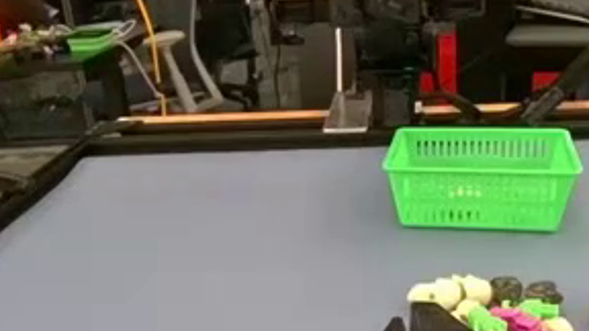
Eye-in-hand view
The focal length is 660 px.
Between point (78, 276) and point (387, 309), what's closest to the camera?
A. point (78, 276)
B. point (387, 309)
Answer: B
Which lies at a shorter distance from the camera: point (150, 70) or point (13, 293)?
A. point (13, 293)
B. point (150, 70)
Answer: A
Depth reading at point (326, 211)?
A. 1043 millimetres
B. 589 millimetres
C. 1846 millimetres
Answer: B
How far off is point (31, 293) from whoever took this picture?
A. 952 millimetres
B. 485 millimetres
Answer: B
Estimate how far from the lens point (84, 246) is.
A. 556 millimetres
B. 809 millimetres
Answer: A
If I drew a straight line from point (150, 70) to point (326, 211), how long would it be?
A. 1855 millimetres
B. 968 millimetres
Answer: A
